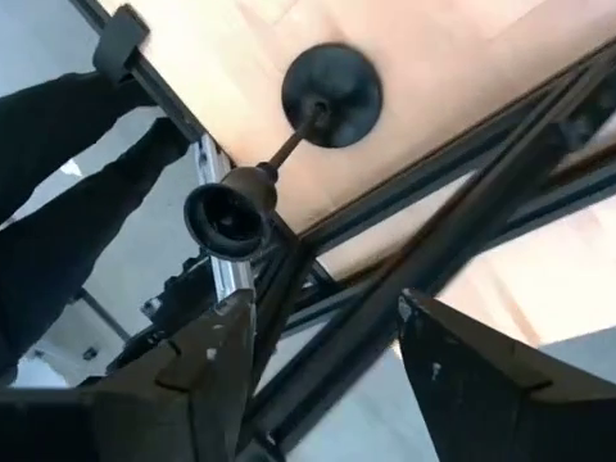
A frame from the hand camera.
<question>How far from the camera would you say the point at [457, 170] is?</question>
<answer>About 27.4 centimetres from the camera.</answer>
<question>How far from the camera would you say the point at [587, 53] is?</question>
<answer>About 23.4 centimetres from the camera.</answer>
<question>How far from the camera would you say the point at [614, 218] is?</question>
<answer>About 27.2 centimetres from the camera.</answer>
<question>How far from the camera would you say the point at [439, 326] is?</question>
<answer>About 8.3 centimetres from the camera.</answer>
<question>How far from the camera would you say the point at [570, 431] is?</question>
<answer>About 5.1 centimetres from the camera.</answer>
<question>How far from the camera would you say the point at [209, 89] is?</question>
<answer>About 31.4 centimetres from the camera.</answer>
